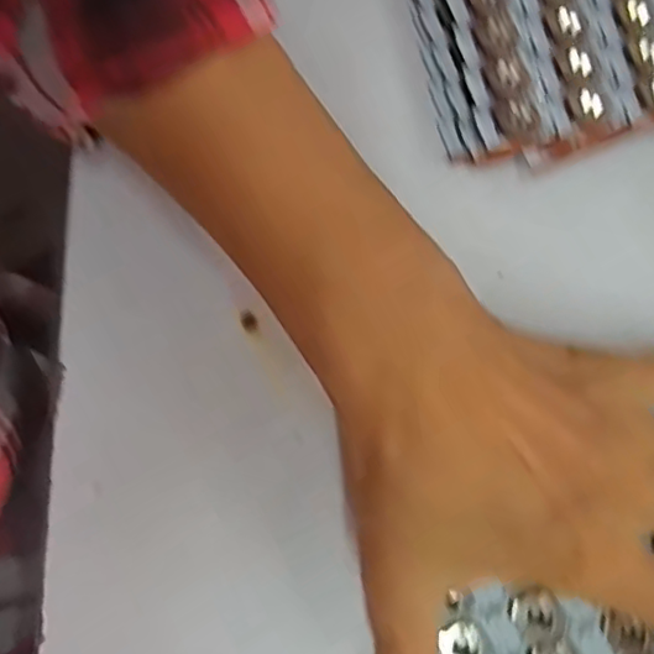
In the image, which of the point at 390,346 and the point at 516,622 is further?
the point at 516,622

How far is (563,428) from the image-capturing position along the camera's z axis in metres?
0.212

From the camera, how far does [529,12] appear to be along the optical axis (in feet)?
0.904

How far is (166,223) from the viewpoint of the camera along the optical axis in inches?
11.86

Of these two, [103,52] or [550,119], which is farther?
[550,119]

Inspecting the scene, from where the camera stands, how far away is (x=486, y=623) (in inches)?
10.31

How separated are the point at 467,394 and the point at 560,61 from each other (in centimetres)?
15.3

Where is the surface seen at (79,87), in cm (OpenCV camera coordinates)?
(-7.5, -7.3, 21.3)

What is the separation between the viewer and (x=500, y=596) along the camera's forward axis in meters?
0.264

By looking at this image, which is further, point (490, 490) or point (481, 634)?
point (481, 634)

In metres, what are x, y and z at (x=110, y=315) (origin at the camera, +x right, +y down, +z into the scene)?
(-0.095, -0.005, 0.313)

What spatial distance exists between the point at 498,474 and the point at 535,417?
2.0 cm

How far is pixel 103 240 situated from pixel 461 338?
16.9 centimetres

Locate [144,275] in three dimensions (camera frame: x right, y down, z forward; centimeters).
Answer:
(-8.0, -2.3, 31.0)

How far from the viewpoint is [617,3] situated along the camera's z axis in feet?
0.902

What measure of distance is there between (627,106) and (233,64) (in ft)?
0.528

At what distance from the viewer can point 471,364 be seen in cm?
20.7

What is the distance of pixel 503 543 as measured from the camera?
0.686ft

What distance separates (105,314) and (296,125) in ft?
0.460

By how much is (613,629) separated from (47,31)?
0.284 m

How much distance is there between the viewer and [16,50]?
0.726 ft
